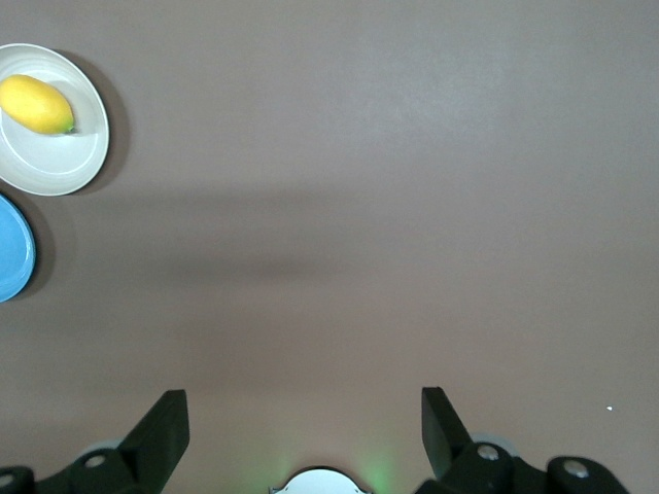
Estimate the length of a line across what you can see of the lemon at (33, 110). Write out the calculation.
Physical size ≈ 6.1 cm
Opposite edges: (26, 126), (47, 84)
Apparent size = √((47 − 26)² + (126 − 84)²) = 47 px
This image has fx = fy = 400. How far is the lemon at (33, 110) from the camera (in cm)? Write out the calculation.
Distance from the camera = focal length × physical size / apparent size = 400 × 6.1 / 47 = 51.9 cm
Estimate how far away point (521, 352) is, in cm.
62.1
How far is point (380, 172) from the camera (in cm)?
56.2
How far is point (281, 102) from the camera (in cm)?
54.4
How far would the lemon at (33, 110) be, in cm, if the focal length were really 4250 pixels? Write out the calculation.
Distance from the camera = focal length × physical size / apparent size = 4250 × 6.1 / 47 = 551.6 cm
